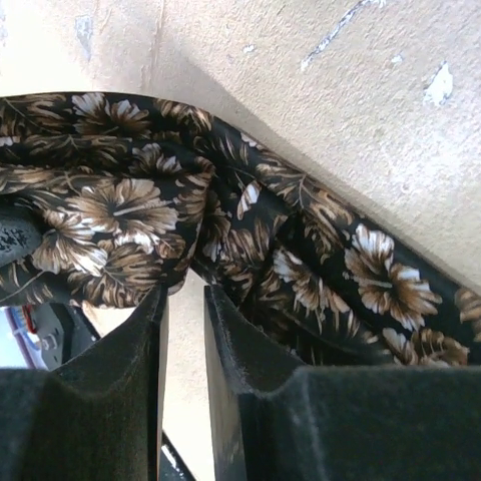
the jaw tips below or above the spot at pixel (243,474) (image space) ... above
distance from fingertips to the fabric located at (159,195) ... 0.041 m
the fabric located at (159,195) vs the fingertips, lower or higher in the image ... higher
